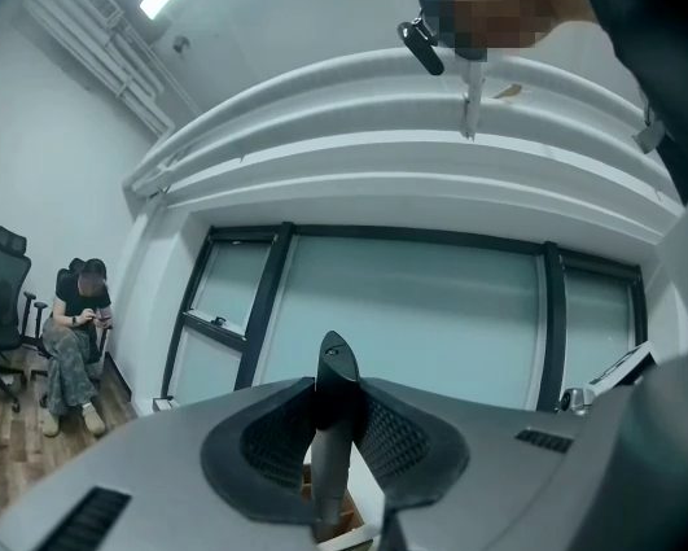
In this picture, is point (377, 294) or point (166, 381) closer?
point (377, 294)

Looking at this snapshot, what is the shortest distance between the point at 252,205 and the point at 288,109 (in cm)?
71.3

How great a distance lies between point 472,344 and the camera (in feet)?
2.865

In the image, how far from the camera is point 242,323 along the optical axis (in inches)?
50.40

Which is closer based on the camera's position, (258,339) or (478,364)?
(478,364)

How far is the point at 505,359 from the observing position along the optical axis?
2.612ft

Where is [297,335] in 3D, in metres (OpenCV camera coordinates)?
(-0.284, 0.367, 1.149)

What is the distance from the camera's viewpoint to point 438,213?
912 millimetres

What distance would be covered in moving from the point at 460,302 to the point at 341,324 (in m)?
0.661

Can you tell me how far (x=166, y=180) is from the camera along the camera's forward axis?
124.8cm

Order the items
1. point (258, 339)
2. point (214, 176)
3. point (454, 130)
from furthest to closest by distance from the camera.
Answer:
point (214, 176) → point (258, 339) → point (454, 130)

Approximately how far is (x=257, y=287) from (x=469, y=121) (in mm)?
1527

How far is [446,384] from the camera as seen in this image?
0.847 meters

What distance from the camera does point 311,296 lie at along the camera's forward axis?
47.43 inches

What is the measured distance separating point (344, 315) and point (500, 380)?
0.909 meters

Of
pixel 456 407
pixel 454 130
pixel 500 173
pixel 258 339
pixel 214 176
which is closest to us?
pixel 456 407

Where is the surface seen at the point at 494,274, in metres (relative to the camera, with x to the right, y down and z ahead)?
(0.829, -0.009, 0.943)

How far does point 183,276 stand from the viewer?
141.9 cm

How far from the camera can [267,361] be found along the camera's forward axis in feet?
3.770

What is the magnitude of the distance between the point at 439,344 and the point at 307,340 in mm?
735

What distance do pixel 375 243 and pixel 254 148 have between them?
35.77 inches

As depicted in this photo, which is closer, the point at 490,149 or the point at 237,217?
the point at 490,149

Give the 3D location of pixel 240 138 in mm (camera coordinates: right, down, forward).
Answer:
(-573, -780, 889)
